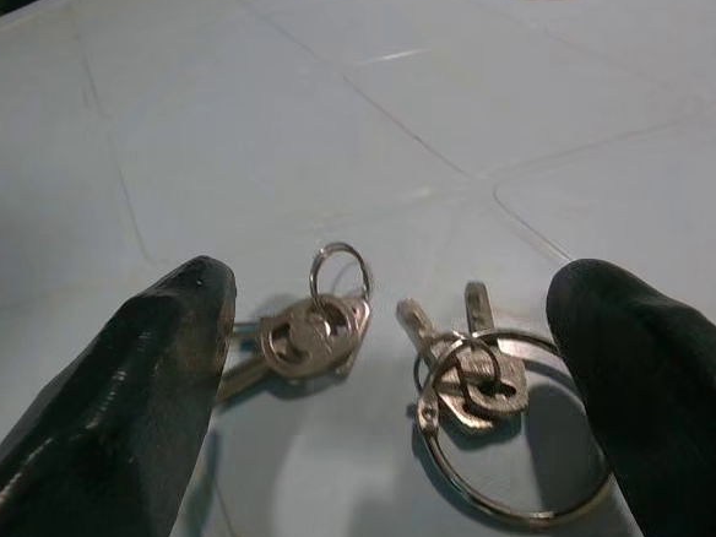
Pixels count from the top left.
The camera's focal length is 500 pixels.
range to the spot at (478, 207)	167 millimetres
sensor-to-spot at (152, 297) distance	77 millimetres
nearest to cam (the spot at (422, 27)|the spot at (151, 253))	the spot at (151, 253)
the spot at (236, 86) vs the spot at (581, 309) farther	the spot at (236, 86)
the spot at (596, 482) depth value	103 millimetres
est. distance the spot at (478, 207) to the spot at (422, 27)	172 millimetres
